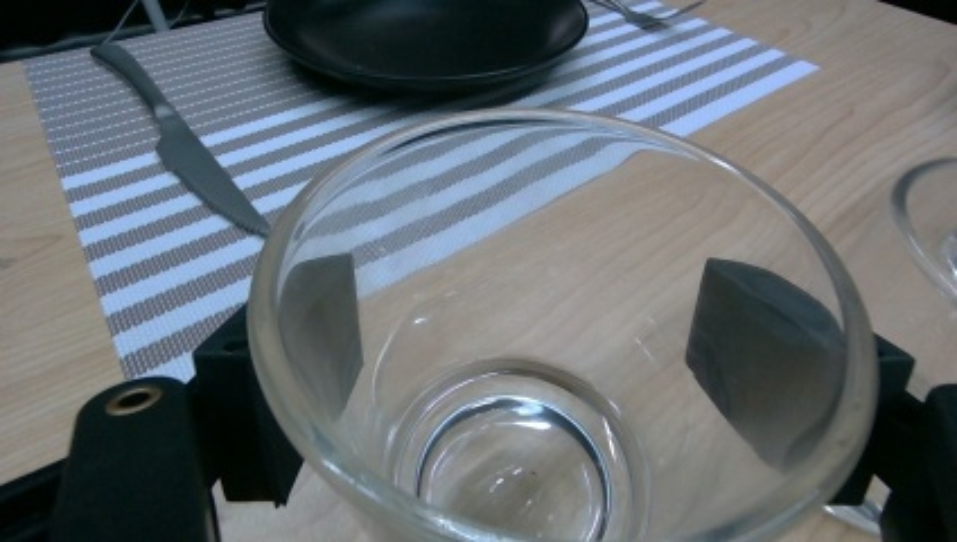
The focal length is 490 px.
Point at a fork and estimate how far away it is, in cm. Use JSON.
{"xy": [646, 21], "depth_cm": 38.6}
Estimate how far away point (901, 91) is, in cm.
32.3
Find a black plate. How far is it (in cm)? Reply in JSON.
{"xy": [436, 46], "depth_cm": 33.1}
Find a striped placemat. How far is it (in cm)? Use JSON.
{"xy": [276, 120], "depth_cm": 27.5}
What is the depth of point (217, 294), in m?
0.19
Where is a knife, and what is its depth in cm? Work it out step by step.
Position in the image: (188, 159)
Endpoints: (161, 157), (192, 131)
Size in the image = √((192 - 161)² + (157 - 131)²) = 40 px
True size ≈ 2.1 cm
Depth = focal length · true size / size in the image = 490 · 2.1 / 40 = 25.7 cm
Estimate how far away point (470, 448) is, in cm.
13.6
